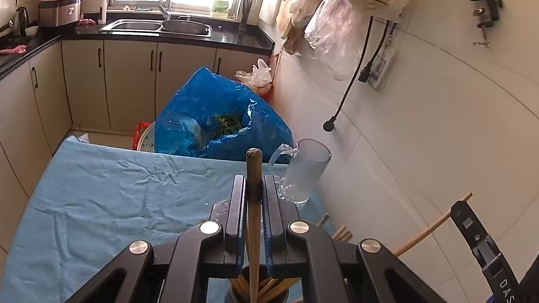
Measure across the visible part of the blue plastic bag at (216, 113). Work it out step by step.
Physical size ≈ 41.2 cm
Edges: (164, 108), (282, 120)
Size in pixels = √((282 - 164)² + (120 - 108)²) = 119 px
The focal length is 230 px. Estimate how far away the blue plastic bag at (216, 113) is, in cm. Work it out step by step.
Depth = focal length × physical size / size in pixels = 230 × 41.2 / 119 = 79.6 cm
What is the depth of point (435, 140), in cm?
35.6
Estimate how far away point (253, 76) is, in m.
1.23
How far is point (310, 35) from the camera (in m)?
0.62
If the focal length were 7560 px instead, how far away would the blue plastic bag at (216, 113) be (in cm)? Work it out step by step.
Depth = focal length × physical size / size in pixels = 7560 × 41.2 / 119 = 2617.4 cm
